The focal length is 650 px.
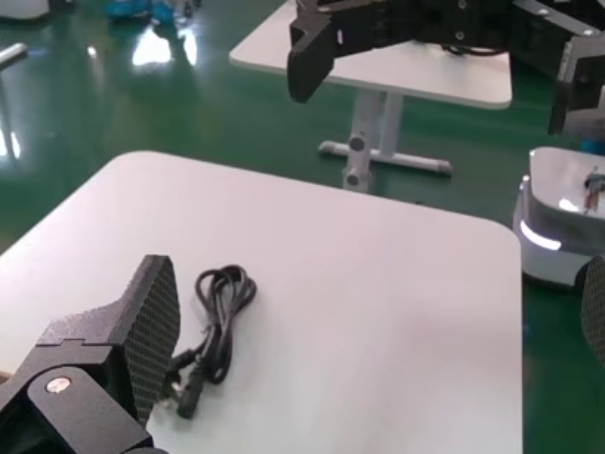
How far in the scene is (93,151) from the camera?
2.425 metres

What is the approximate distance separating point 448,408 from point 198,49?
120.43 inches

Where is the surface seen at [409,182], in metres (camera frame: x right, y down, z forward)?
(0.412, -0.171, 2.462)

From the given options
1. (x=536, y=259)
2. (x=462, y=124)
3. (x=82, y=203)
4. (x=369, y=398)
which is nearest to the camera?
(x=369, y=398)

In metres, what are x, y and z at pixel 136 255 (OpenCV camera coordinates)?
(-0.194, 0.033, 0.769)

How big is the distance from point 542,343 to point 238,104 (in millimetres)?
1682

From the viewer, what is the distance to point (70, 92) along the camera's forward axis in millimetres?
2834

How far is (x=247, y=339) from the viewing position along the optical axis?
2.188 feet

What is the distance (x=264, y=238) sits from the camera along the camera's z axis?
2.669ft

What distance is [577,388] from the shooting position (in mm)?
1670

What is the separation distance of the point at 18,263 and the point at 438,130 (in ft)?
7.764

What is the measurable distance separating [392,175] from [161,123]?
964 mm

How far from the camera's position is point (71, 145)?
245.4 cm

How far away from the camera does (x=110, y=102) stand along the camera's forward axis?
277.7cm

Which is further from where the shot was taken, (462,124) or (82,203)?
(462,124)

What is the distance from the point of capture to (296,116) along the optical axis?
282.8 centimetres

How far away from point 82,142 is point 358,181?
1381 millimetres

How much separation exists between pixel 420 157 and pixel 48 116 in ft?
4.968

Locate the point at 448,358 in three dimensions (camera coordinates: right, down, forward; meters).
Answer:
(0.153, 0.137, 0.661)

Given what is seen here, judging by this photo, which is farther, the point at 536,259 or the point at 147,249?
the point at 536,259

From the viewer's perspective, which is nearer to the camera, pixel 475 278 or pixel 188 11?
pixel 475 278

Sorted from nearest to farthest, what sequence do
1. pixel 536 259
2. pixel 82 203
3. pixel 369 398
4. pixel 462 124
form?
1. pixel 369 398
2. pixel 82 203
3. pixel 536 259
4. pixel 462 124

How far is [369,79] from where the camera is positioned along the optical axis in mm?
1296
